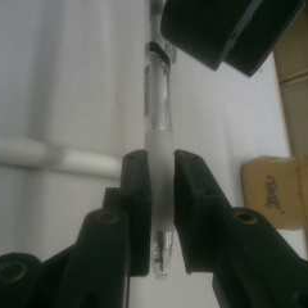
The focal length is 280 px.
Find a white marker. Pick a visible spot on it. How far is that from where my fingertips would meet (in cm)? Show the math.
Where the fingertips would meet: pixel (157, 170), depth ≈ 11.2 cm
White marker: pixel (37, 154), depth ≈ 13.2 cm
Ahead = object depth − fingertip depth = 13.2 − 11.2 = 2.0 cm
Right of the fingertips ≈ -5.5 cm
Down from the fingertips ≈ -0.6 cm
Total distance = √(ahead² + right² + down²) = √(2.0² + (-5.5)² + (-0.6)²) = 5.9 cm
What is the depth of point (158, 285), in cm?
18.6
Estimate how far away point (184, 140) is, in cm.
24.2
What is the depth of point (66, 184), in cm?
15.0
